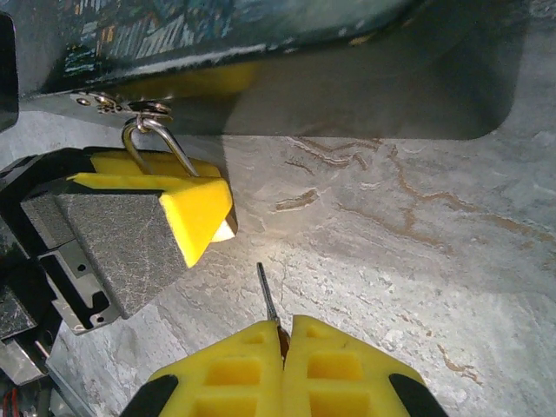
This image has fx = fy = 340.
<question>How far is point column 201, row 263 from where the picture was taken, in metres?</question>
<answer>0.199 m.</answer>
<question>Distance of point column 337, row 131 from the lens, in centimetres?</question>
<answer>13.4 cm.</answer>
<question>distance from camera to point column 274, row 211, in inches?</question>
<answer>6.6 in.</answer>
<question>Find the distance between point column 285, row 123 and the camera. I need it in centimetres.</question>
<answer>13.2 cm.</answer>
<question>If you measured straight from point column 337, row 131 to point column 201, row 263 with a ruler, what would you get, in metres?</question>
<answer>0.113 m.</answer>
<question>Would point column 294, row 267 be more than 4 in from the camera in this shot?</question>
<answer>Yes.</answer>
